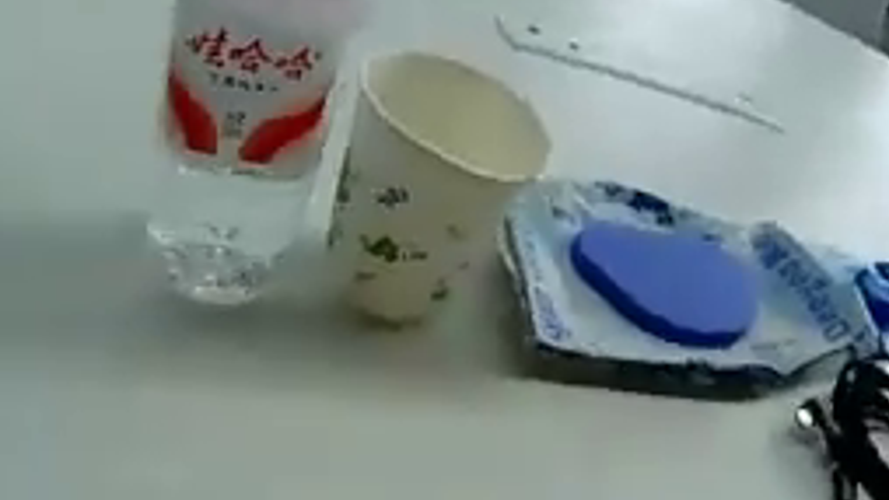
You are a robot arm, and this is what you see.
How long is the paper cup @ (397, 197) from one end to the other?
The length of the paper cup @ (397, 197) is about 9.5cm.
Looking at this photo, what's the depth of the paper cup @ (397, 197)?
Measured from the camera, the paper cup @ (397, 197) is 23.0cm away.
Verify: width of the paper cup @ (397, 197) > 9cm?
No
